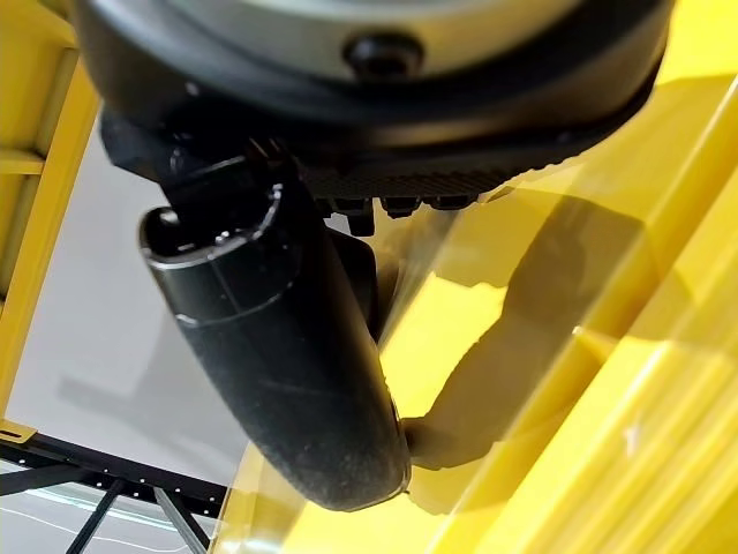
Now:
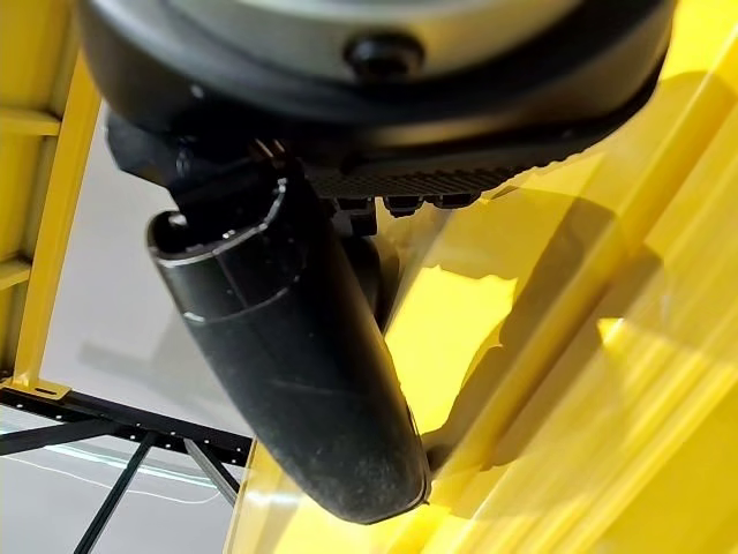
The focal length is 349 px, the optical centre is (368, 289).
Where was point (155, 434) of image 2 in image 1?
[123, 482]
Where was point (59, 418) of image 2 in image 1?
[22, 463]
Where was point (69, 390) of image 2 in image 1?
[35, 433]
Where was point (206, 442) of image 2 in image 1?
[177, 491]
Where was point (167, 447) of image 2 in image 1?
[135, 496]
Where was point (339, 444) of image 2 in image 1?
on the gripper
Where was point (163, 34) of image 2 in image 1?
on the gripper
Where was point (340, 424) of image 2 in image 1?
on the gripper
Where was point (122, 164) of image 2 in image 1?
on the gripper
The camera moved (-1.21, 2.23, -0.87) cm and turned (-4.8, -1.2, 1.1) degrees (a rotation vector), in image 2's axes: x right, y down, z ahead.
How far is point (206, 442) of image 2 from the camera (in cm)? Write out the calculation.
Match in image 1: (177, 491)
Lens distortion: small
With the camera's turn undone = (177, 491) rotated by (4.8, 1.2, -1.1) degrees = (198, 455)
Disparity in y = 455 - 442 = 13 px
Pixels from centre = 455 - 289 = 166 px
Depth = (focal length * move down - pixels from centre * move ahead) / disparity = (349 * 2.23 - 166 * (-0.87)) / 13 = (778.27 - (-144.42)) / 13 = 922.69 / 13 = 71.0 cm
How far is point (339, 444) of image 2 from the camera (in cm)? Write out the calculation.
Match in image 1: it moves with the camera, so can't triangulate
Depth ≈ 7.4 cm
